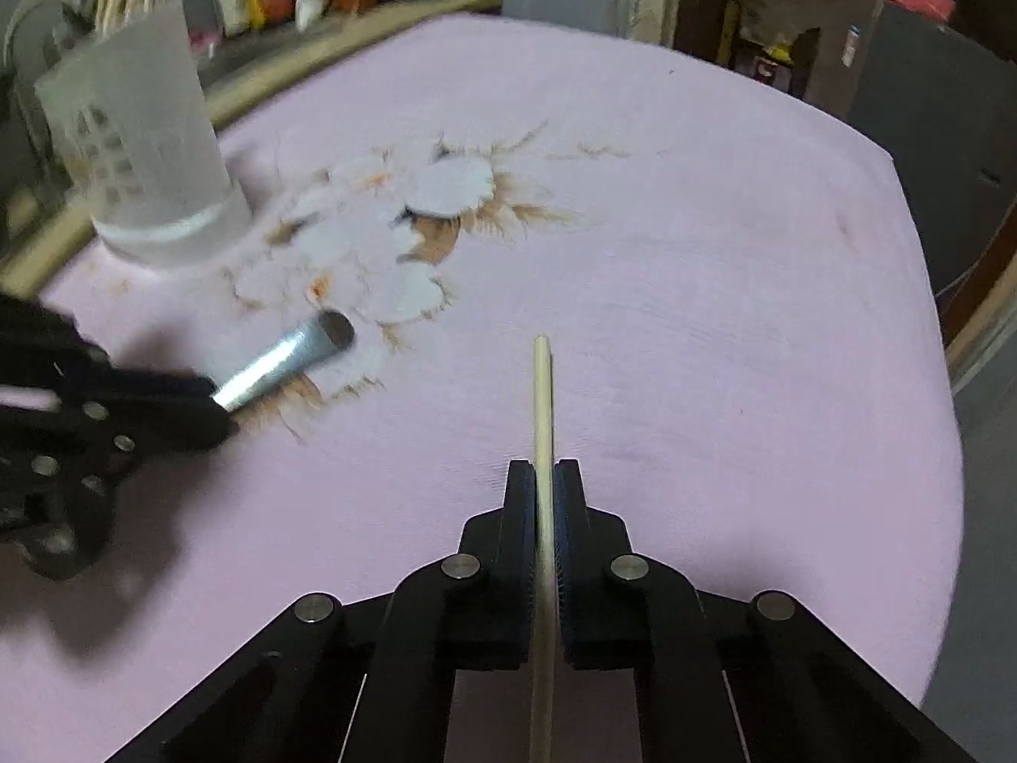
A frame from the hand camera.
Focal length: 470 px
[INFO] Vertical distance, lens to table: 124 mm
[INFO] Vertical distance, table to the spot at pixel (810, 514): 0 mm
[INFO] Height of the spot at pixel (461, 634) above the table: 43 mm
